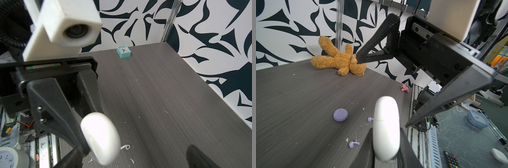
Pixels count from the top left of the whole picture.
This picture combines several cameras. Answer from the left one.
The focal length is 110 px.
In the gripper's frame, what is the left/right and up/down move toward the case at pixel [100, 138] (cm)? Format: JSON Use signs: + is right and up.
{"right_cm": -2.9, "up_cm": 0.8}

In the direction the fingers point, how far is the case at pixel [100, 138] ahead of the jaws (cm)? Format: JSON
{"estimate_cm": 0.6}

